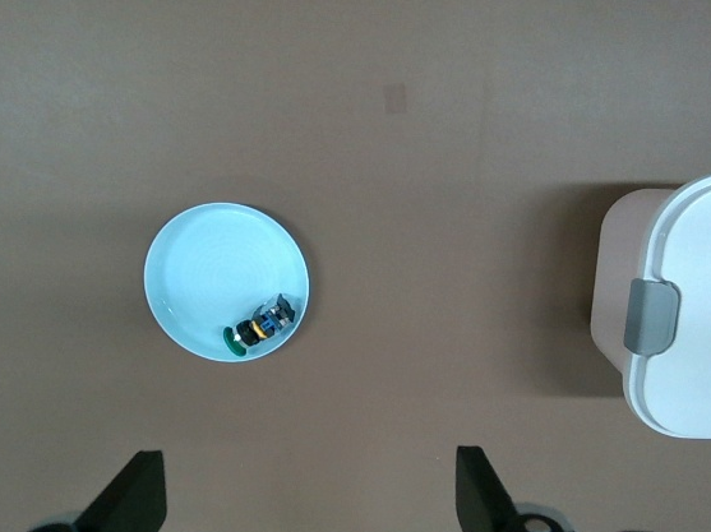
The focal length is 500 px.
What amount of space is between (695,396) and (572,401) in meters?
0.193

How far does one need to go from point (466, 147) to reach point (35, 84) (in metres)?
0.467

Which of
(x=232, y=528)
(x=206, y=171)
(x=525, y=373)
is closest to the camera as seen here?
(x=206, y=171)

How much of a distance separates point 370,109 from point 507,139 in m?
0.149

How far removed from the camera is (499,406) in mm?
600

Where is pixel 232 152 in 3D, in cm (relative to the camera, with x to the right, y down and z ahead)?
(-13.3, -12.3, 53.4)

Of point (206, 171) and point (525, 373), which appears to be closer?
point (206, 171)

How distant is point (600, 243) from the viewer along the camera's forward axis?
0.537 m

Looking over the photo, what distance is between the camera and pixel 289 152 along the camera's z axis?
0.535 meters

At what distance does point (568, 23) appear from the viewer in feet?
1.660

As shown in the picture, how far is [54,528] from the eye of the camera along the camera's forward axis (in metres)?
0.104

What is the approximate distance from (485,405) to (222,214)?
383mm

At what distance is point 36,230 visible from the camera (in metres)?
0.554

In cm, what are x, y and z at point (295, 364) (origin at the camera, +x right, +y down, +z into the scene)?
(-7.2, 11.8, 58.9)

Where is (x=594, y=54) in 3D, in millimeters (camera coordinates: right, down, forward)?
(245, -218, 512)

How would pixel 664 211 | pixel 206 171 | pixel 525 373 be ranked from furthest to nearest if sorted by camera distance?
pixel 525 373 → pixel 206 171 → pixel 664 211

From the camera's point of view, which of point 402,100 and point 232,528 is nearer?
point 402,100

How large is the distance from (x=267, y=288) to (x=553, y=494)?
0.443m

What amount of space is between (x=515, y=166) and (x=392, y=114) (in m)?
0.144

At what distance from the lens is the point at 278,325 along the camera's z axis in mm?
549

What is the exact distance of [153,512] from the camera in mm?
140

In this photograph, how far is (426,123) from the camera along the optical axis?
52.8 cm
